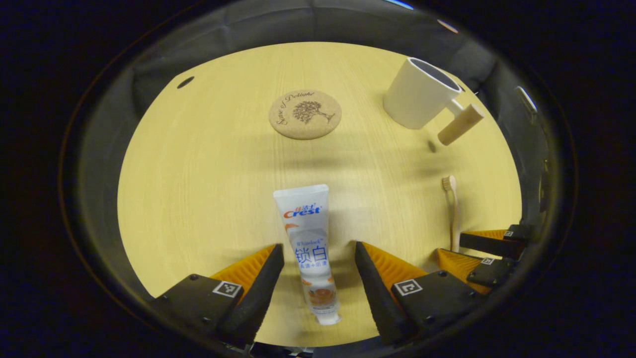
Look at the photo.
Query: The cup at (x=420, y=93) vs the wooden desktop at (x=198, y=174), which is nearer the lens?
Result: The cup.
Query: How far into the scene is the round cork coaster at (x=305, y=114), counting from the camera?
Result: About 200 mm.
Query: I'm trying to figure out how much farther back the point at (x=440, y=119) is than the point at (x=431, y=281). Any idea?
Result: About 166 mm.
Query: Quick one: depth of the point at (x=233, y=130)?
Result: About 194 mm.
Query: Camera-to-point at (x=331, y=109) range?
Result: About 205 mm.
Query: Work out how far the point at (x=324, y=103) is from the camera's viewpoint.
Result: About 208 mm.
